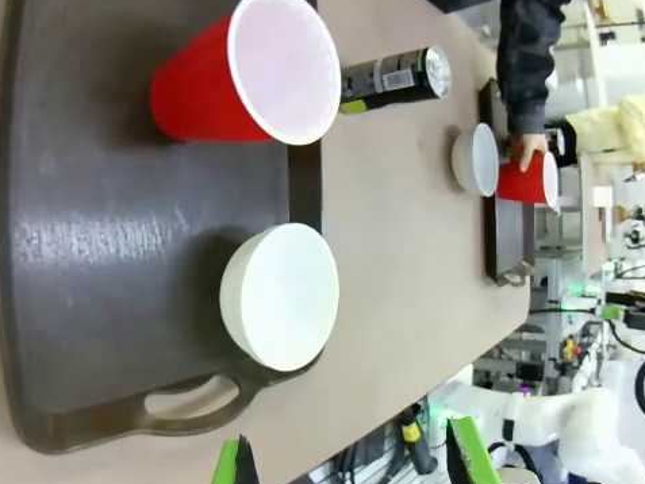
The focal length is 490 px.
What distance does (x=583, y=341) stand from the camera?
2.490 m

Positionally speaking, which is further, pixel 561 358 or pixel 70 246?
pixel 561 358

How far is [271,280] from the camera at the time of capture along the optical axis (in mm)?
370

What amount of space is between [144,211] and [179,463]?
21.3cm

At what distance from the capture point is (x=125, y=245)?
0.334m

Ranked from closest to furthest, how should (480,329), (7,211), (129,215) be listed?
(7,211), (129,215), (480,329)

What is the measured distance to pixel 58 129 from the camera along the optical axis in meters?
0.285

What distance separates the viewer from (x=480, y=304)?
87.3 centimetres

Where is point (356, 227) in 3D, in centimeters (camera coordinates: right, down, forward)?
(3.9, -1.6, 56.1)

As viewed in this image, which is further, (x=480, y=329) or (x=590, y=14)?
(x=590, y=14)

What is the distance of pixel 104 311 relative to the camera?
0.320 meters

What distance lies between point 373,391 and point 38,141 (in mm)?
477

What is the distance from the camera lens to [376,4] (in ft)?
1.966

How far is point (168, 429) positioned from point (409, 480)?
904 millimetres

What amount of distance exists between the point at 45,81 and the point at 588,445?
1025mm

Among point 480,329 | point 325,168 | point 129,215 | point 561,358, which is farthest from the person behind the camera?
point 561,358

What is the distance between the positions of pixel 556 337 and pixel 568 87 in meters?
2.008

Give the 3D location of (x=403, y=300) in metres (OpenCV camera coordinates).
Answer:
(0.109, 0.078, 0.648)

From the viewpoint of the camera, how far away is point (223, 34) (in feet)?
0.837

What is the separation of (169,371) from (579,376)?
263.7 centimetres

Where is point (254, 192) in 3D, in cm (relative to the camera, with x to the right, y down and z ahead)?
(-6.1, -4.5, 44.3)

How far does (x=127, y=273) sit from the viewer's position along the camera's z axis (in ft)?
1.105

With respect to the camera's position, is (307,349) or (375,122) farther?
(375,122)
